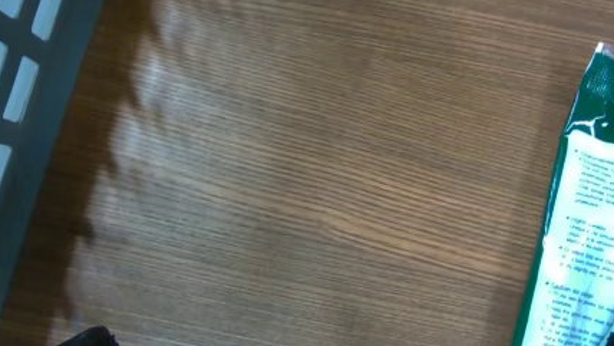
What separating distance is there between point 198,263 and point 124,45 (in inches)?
4.79

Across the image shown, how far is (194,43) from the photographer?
0.257 meters

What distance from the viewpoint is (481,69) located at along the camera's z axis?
9.46 inches

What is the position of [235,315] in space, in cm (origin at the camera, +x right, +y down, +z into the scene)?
(-3.5, 7.2, 23.9)

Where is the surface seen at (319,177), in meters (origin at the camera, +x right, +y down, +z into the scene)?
(0.007, 0.002, 0.242)

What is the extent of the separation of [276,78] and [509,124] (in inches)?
4.95

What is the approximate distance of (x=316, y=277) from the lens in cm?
23.7

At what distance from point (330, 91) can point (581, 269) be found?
15.4 centimetres

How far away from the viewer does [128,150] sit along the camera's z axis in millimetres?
254

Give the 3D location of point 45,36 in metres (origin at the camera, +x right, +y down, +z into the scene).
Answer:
(-0.110, -0.057, 0.213)

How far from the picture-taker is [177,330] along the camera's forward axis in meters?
0.242

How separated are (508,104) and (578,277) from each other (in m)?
0.095

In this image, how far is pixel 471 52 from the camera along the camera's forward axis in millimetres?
242

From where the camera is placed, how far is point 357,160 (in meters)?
0.241

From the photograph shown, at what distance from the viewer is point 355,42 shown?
0.249m

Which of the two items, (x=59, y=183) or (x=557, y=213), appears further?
(x=59, y=183)

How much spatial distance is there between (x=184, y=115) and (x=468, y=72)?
151mm

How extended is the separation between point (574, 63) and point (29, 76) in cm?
26.0

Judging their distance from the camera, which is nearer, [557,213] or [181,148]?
[557,213]

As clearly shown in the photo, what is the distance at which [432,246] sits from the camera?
0.763 feet

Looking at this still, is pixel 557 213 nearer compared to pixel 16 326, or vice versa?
pixel 557 213
